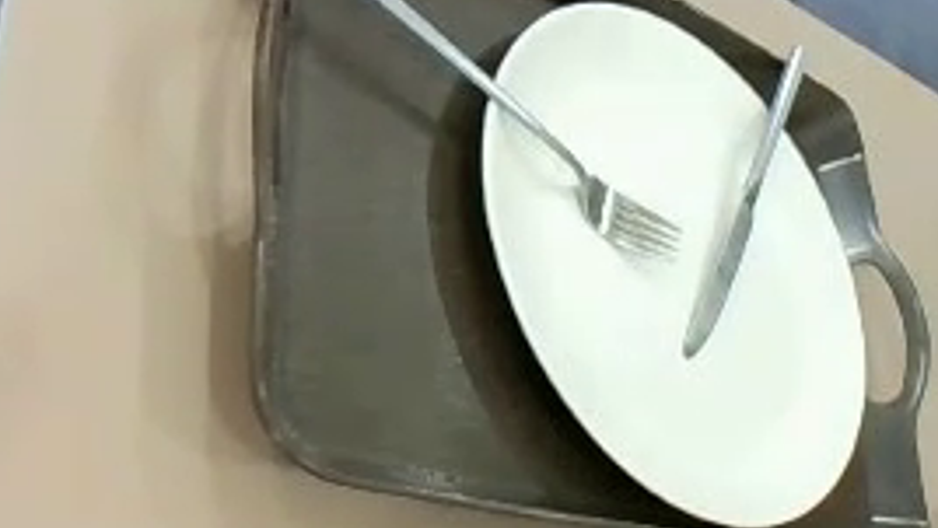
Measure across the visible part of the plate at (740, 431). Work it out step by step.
Real span ≈ 25.2 cm
Edge pixels: (548, 15), (798, 515)
Span in pixels = √((798 - 548)² + (515 - 15)²) = 559 px
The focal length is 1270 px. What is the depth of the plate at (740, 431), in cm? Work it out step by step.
Depth = focal length × real span / span in pixels = 1270 × 25.2 / 559 = 57.3 cm
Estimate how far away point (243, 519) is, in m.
0.39
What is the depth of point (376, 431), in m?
0.44
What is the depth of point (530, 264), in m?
0.51
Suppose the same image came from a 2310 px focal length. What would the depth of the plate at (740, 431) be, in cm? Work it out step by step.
Depth = focal length × real span / span in pixels = 2310 × 25.2 / 559 = 104.1 cm
